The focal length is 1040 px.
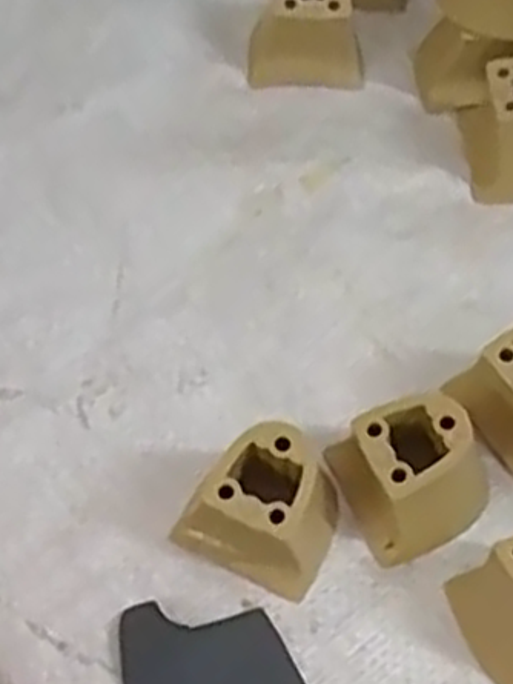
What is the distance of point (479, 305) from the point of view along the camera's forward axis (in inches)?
14.28

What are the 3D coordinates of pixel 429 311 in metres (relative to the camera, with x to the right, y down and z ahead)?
(0.060, -0.010, 0.361)

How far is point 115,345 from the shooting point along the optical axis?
0.35 m

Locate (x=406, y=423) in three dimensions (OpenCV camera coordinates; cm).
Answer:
(4.5, 2.4, 30.8)

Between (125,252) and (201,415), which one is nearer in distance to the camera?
(201,415)

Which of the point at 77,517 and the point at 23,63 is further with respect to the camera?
the point at 23,63

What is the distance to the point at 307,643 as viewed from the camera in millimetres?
295

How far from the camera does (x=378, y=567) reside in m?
0.31

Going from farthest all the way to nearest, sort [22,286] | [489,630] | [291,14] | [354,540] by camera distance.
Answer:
[291,14] → [22,286] → [354,540] → [489,630]

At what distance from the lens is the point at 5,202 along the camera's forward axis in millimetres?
379

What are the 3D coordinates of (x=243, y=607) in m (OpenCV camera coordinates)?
(-0.004, 0.078, 0.299)

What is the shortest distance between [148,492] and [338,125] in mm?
165

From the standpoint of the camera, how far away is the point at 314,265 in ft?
1.21

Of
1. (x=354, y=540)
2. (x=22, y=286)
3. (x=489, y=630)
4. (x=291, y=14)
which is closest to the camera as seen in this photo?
(x=489, y=630)

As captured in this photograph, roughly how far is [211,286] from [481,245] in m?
0.10

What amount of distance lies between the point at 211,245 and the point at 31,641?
0.495 feet

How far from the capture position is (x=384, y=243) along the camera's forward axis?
1.225 feet

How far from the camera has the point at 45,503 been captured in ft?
1.04

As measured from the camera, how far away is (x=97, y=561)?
1.004 feet

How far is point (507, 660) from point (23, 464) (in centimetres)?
15.7

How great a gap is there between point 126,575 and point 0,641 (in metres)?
0.04

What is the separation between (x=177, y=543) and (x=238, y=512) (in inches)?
1.39
